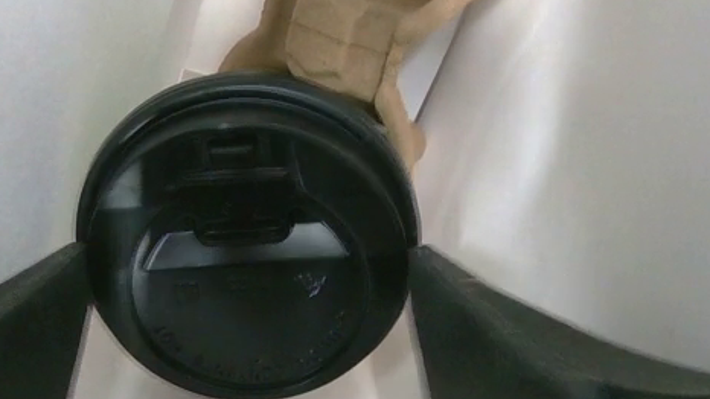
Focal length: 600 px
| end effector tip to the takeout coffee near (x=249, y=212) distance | 17 millimetres |
